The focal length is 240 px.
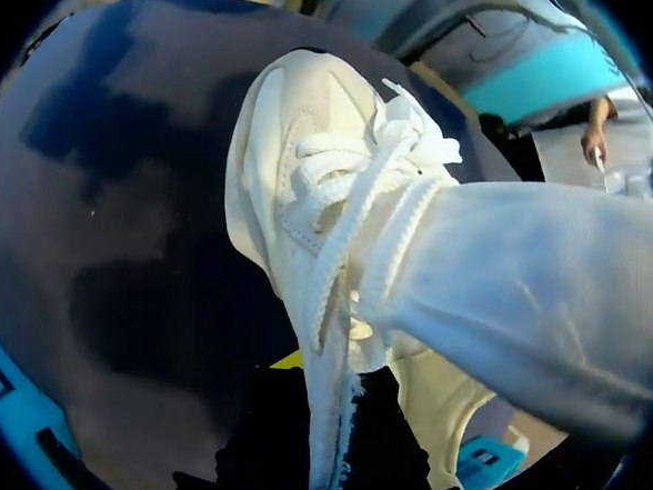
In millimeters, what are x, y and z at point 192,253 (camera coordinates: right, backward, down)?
(-112, -174, 7)

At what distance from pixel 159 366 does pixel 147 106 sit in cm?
26.0

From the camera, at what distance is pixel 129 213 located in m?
0.154

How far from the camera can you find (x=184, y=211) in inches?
6.88

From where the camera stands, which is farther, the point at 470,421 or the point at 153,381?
the point at 470,421

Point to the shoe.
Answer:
[327, 202]

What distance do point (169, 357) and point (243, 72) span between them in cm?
30.3

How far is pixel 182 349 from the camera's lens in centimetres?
16.1

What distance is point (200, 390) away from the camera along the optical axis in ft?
0.527

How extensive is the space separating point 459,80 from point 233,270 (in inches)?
102.41

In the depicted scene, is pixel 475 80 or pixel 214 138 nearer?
pixel 214 138

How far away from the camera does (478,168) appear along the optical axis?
0.342 metres

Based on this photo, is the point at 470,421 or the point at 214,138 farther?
the point at 470,421

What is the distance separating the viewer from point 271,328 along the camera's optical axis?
193mm

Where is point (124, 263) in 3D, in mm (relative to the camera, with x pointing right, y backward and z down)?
(-176, -149, 14)

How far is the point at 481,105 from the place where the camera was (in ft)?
5.649

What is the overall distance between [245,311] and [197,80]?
9.89 inches

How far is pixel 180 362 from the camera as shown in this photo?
6.23 inches
